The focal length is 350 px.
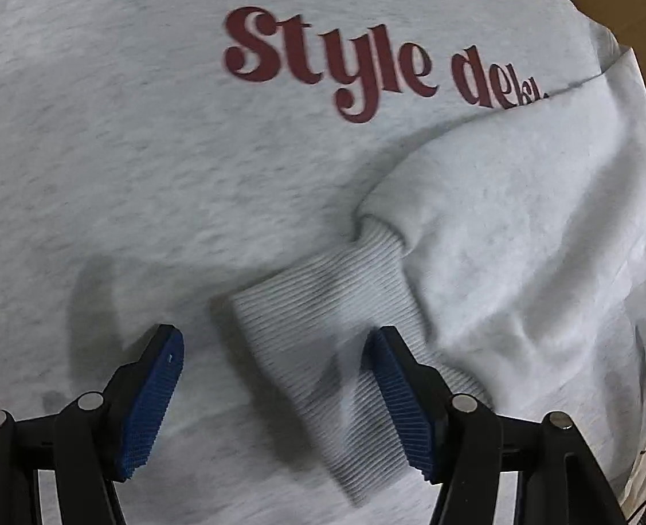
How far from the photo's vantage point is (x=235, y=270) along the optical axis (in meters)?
0.12

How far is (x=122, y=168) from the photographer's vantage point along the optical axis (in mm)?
103

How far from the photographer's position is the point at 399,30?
0.485 ft

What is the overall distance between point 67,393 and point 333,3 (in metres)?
0.20

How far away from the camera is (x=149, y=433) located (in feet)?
0.25

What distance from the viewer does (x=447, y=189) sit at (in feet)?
0.46

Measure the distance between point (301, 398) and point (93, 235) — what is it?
0.09 m

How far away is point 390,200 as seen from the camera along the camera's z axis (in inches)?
5.20

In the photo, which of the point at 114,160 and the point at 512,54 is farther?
the point at 512,54

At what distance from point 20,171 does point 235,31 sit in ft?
0.34

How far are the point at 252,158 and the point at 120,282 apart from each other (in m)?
0.06

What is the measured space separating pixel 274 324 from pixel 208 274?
0.03 metres

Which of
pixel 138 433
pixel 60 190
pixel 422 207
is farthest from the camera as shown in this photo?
pixel 422 207

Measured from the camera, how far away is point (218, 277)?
115 millimetres

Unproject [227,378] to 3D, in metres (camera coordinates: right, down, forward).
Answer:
(-0.032, 0.041, 0.114)

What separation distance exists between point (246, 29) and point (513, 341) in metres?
0.19

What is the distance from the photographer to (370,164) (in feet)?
0.45

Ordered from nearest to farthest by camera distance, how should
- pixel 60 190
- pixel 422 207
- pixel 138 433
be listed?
pixel 138 433 < pixel 60 190 < pixel 422 207

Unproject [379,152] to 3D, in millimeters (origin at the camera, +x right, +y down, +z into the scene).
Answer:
(24, -45, 139)

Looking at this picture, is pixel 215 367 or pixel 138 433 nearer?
pixel 138 433

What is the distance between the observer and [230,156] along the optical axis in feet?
0.39

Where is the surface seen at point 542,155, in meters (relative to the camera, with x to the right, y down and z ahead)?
(0.130, -0.059, 0.168)

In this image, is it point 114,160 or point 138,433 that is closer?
point 138,433
